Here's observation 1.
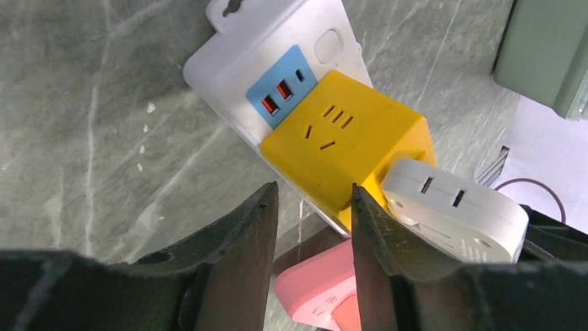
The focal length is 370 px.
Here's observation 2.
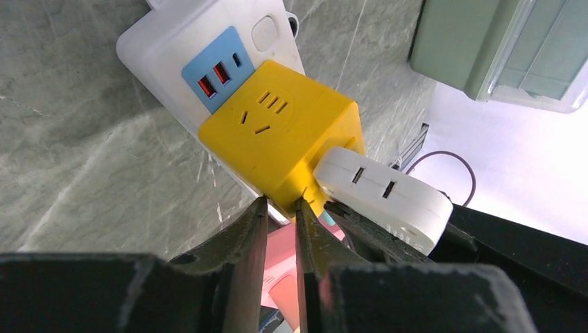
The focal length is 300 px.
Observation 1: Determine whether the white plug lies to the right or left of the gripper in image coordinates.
right
